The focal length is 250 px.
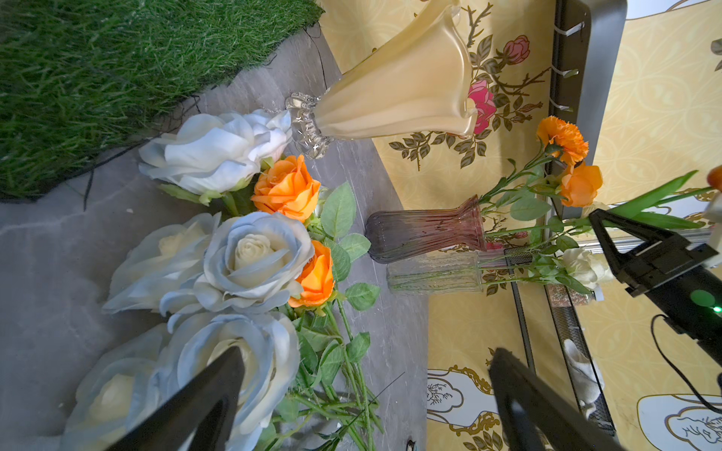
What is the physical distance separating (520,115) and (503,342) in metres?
0.610

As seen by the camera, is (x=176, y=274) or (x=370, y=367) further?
(x=370, y=367)

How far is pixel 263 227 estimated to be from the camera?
0.184 meters

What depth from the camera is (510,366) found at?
82mm

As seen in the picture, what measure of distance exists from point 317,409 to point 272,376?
17.0cm

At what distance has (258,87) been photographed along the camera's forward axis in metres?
0.306

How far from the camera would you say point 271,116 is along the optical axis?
0.234 metres

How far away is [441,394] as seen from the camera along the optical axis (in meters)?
0.758

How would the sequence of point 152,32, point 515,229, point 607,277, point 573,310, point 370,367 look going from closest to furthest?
point 152,32 < point 370,367 < point 607,277 < point 573,310 < point 515,229

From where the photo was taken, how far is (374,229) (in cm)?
50.7

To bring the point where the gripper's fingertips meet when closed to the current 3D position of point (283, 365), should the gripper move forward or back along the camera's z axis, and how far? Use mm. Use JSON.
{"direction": "forward", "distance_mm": 62}

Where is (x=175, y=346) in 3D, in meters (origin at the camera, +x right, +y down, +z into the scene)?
(-0.107, 0.069, 0.144)

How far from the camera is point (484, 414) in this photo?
695 mm

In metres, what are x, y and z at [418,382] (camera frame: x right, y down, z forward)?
(0.149, 0.406, 0.668)

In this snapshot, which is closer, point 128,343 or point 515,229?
point 128,343

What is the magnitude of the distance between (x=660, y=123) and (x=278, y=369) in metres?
0.826

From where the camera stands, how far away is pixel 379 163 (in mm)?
661

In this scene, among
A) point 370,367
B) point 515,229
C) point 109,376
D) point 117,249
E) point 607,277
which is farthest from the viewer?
point 515,229

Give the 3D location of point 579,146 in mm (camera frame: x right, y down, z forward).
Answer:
(297, -93, 344)

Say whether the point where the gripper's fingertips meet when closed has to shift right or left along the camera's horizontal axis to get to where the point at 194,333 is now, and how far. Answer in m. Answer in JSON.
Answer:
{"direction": "left", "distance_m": 0.099}

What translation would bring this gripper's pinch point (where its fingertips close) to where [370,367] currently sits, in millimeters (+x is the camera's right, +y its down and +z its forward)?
(13, 199, 356)

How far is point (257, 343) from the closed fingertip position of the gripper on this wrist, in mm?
87

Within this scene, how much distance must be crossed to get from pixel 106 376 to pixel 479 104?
670 mm

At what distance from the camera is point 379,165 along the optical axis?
0.658 meters

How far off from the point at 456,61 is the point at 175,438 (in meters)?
0.293

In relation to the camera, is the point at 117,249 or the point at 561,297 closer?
the point at 117,249

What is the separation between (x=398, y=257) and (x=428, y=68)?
1.097 feet
